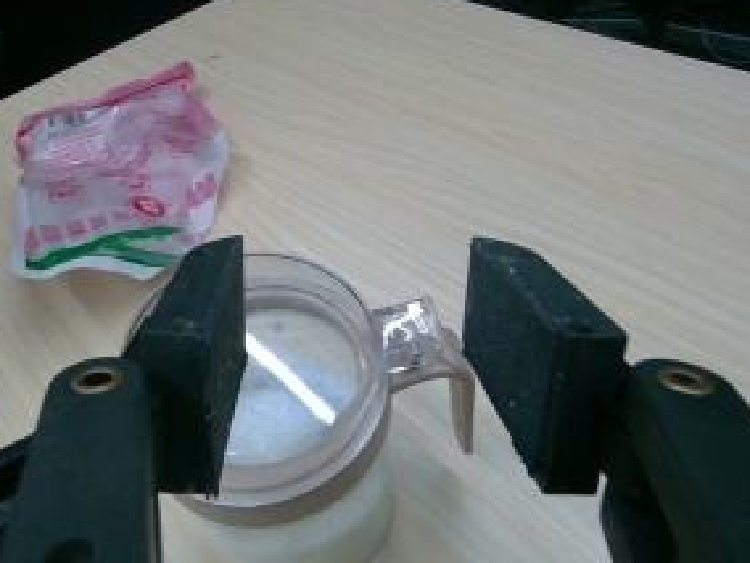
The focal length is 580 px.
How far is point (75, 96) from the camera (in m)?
0.517
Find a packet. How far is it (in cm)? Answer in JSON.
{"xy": [125, 151], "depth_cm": 37.9}
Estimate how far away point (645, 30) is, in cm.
150.6
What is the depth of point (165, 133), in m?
0.378
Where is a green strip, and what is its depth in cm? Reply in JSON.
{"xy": [112, 247], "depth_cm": 30.7}
